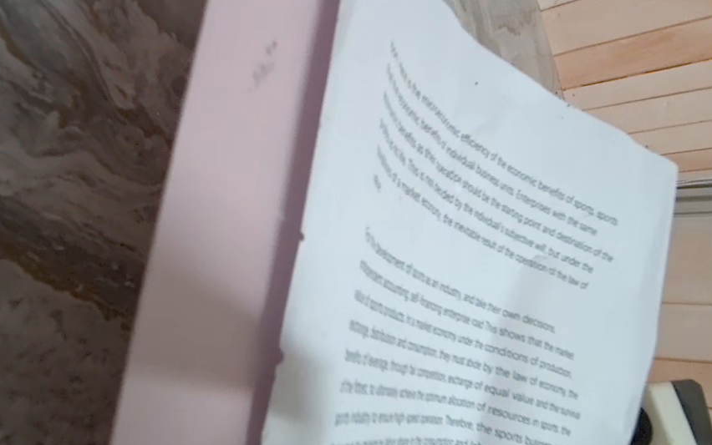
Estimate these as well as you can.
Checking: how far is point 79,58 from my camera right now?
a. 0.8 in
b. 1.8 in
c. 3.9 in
c.
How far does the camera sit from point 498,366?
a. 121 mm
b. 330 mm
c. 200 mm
c.
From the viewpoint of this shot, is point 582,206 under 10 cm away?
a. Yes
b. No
b.
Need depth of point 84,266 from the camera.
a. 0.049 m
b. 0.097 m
b.
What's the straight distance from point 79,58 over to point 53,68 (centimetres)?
0.6 cm.
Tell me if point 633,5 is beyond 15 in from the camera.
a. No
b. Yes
b.
